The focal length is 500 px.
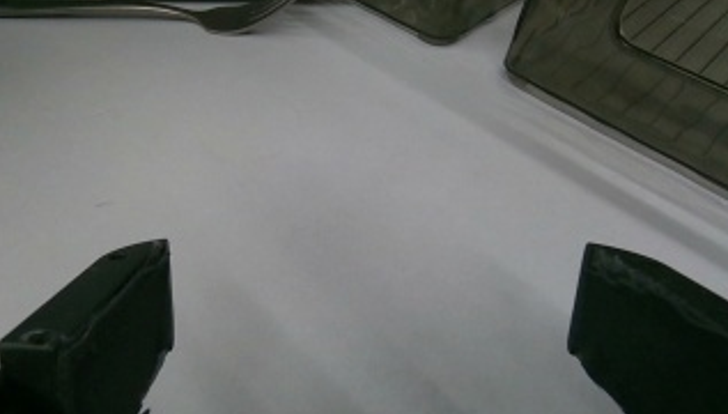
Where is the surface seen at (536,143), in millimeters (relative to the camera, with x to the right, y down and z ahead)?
(62, -23, 189)

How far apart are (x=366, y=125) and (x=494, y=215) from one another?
0.06 m

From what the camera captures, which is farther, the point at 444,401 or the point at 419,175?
the point at 419,175

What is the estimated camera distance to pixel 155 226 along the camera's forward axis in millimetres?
154

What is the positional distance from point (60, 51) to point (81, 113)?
0.157ft

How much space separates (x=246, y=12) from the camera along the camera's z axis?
0.748 feet

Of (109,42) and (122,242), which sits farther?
(109,42)

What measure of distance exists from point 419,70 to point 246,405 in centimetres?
15.2

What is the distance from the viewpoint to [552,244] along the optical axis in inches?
6.26

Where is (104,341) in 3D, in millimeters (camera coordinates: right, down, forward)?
(-34, 18, 63)

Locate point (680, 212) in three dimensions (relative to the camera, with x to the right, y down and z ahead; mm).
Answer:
(102, 2, 171)

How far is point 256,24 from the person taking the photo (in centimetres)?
22.6

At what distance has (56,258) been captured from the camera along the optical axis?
144 millimetres

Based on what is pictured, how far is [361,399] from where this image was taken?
4.88 inches

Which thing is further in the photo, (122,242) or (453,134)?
(453,134)

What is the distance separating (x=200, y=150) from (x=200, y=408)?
0.09 metres

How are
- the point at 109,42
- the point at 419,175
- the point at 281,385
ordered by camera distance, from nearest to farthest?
the point at 281,385 → the point at 419,175 → the point at 109,42

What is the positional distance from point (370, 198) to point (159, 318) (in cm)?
9.7

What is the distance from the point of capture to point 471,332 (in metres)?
0.14

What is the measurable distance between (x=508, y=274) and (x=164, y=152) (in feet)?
0.41

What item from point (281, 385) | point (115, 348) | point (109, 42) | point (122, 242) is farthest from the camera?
point (109, 42)

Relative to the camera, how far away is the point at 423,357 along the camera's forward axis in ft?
0.43

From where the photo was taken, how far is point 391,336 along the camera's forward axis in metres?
0.14
